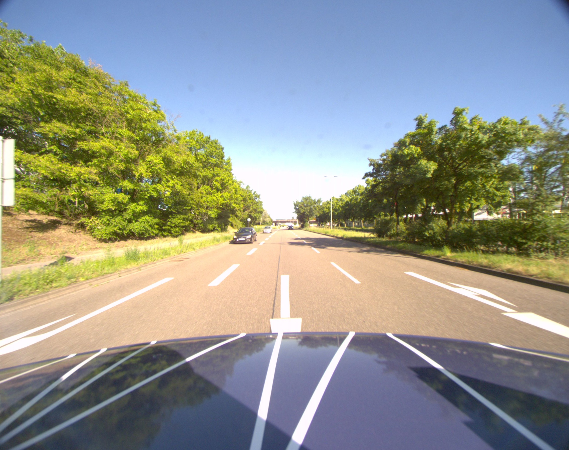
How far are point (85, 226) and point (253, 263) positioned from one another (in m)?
11.7

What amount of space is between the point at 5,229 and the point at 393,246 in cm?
1944

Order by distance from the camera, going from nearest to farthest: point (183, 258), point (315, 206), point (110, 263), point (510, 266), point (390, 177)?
point (510, 266)
point (110, 263)
point (183, 258)
point (390, 177)
point (315, 206)

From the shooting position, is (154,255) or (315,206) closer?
(154,255)

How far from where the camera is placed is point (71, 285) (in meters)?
5.47

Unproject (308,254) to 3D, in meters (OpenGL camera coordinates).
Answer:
(1.28, -1.57, -11.35)

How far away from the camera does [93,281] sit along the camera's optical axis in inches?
237

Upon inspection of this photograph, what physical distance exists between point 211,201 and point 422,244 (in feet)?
70.6

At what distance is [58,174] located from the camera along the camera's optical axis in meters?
9.96

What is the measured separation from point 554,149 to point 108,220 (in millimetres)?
19438

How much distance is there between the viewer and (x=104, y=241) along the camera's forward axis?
13156mm

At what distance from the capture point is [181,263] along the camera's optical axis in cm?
994

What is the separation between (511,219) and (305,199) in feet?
192

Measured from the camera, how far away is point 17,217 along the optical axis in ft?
36.7

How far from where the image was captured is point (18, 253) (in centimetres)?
848

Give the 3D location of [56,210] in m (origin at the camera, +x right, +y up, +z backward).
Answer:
(-13.05, 0.81, -11.85)

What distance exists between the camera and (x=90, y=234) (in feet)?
43.2

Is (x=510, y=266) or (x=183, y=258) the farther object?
(x=183, y=258)

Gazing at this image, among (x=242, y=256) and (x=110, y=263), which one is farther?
(x=242, y=256)

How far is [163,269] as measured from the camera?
8407 millimetres

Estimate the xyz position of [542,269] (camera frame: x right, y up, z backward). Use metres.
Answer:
(6.69, -1.15, -5.60)

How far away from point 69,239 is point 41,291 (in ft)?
29.8

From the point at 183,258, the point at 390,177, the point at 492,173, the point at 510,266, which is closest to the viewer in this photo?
the point at 510,266
